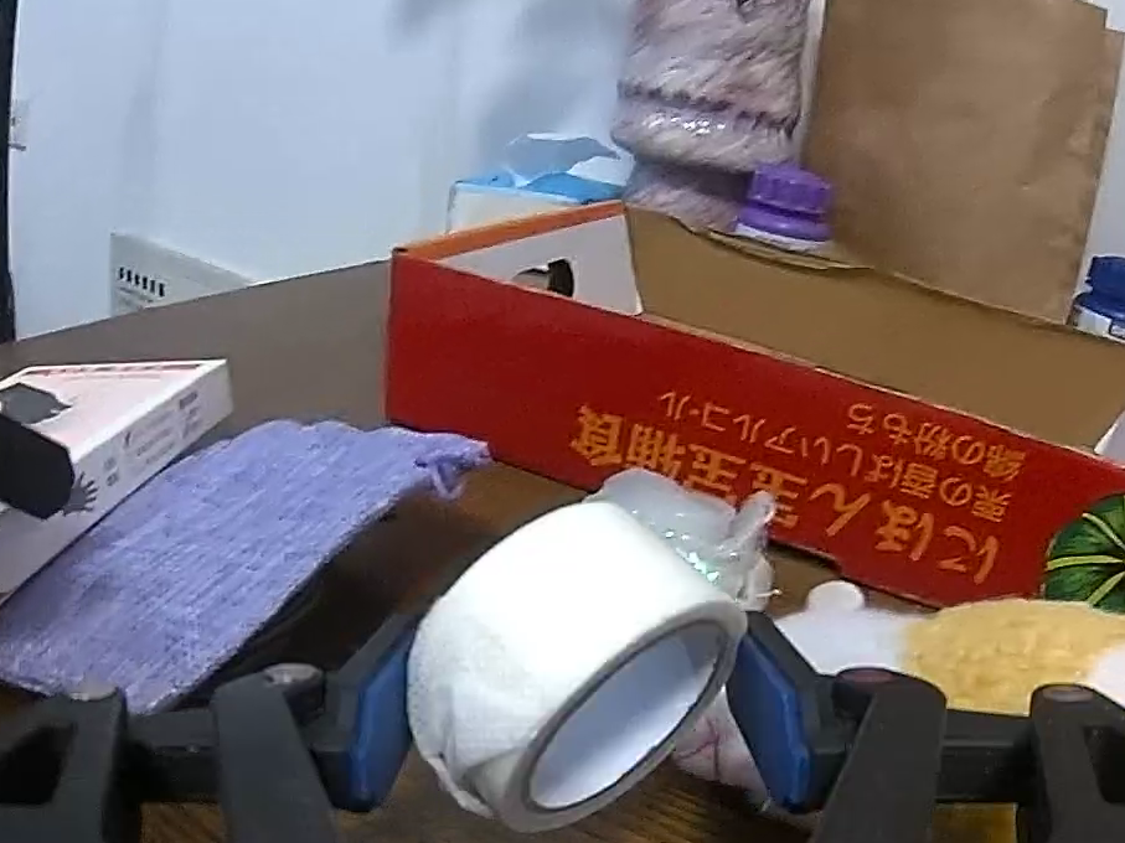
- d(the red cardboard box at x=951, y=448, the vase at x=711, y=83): 15 inches
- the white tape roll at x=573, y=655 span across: 2 inches
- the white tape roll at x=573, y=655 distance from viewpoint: 4 inches
